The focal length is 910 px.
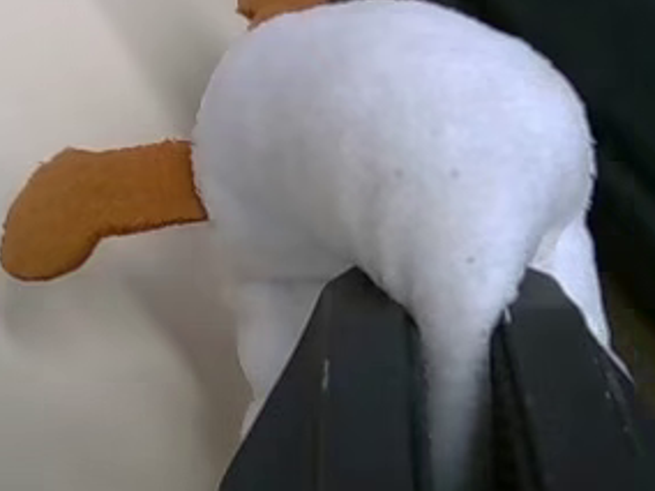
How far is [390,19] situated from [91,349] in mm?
62

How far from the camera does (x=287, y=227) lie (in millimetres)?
96

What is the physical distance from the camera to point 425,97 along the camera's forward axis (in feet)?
0.275

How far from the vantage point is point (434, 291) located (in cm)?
7.5

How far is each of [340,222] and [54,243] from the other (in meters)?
0.050

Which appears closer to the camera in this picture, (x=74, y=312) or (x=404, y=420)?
(x=404, y=420)

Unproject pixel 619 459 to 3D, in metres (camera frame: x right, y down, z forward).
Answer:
(0.020, 0.015, 0.063)

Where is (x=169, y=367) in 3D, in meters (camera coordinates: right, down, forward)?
(-0.021, 0.016, 0.124)

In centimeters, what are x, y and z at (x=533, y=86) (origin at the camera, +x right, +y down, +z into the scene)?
(2.0, -1.6, 8.8)

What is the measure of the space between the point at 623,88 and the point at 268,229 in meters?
0.058

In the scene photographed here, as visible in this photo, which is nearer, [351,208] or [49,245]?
[351,208]

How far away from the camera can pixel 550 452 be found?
0.208 feet

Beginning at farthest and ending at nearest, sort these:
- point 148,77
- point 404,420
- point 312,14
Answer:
1. point 148,77
2. point 312,14
3. point 404,420

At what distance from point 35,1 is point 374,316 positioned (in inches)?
4.57

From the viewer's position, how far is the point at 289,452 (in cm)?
6.6

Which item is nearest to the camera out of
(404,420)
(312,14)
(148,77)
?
(404,420)

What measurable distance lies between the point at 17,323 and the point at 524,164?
0.076 m

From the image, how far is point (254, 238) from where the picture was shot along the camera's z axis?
0.101 metres

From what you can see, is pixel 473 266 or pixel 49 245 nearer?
pixel 473 266

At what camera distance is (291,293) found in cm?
10.0

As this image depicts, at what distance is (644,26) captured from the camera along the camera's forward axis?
128 mm

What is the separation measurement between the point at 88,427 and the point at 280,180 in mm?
46

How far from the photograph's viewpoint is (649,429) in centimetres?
6.5
